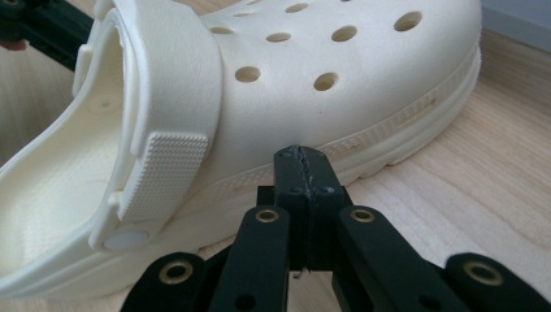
1. Compute the depth of the spot at pixel (x=521, y=30) in camera coordinates. Answer in mm.
It's about 146 millimetres away.
2. Let me know the depth of the spot at pixel (x=224, y=137). Answer in mm.
Maybe 105 millimetres.
3. Which is more close to camera, the spot at pixel (x=448, y=60) or the spot at pixel (x=270, y=241)?
That would be the spot at pixel (x=270, y=241).
4. How far off is the spot at pixel (x=412, y=138) from whoever took this picture? Answer in mm.
I'd say 119 millimetres.
5. depth of the spot at pixel (x=385, y=90)
Answer in mm.
It's roughly 112 millimetres from the lens.
6. Report the depth value at the spot at pixel (x=296, y=225). Answer in mm.
The camera is 78 millimetres from the spot at pixel (x=296, y=225).
